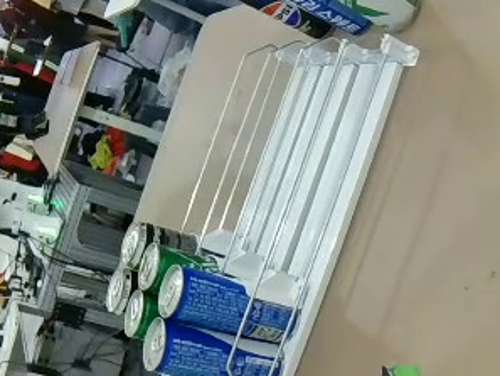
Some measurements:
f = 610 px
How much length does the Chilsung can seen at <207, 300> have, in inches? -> 5.4 in
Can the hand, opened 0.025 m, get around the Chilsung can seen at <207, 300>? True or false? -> false
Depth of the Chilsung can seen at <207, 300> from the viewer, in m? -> 0.557 m
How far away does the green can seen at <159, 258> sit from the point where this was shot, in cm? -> 62.0 cm
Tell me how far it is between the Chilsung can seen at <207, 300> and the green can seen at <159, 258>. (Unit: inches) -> 3.5 in
